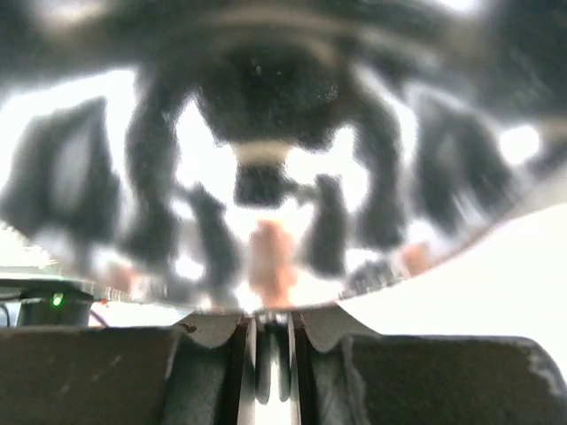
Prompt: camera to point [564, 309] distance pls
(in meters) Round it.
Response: 0.24 m.

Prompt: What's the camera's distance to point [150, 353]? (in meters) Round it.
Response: 0.03 m.

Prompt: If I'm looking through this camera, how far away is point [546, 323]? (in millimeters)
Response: 251 mm.

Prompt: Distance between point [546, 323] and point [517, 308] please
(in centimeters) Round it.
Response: 2 cm.

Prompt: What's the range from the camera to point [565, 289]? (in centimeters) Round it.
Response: 24 cm.

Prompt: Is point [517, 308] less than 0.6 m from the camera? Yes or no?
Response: Yes.

